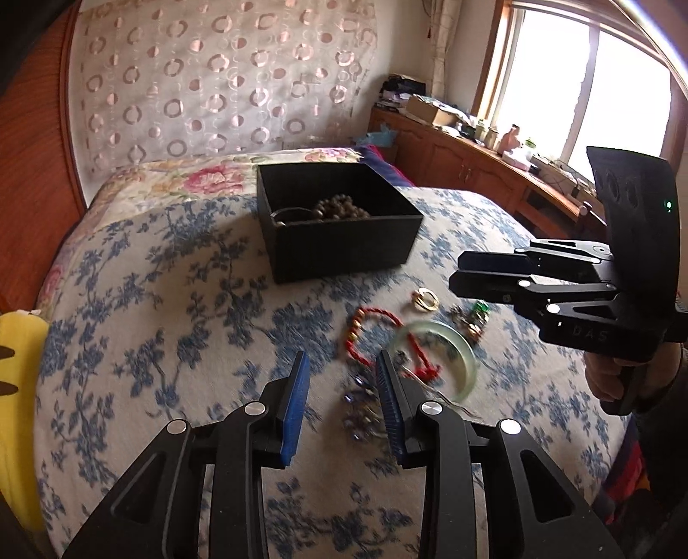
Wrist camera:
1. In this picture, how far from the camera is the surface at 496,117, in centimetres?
147 cm.
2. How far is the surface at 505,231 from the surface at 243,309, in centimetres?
40 cm.
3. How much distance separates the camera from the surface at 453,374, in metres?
0.18 m.
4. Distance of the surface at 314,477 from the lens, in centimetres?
12 cm.
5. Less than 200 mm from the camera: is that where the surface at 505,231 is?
No.
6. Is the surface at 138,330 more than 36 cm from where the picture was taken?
No.
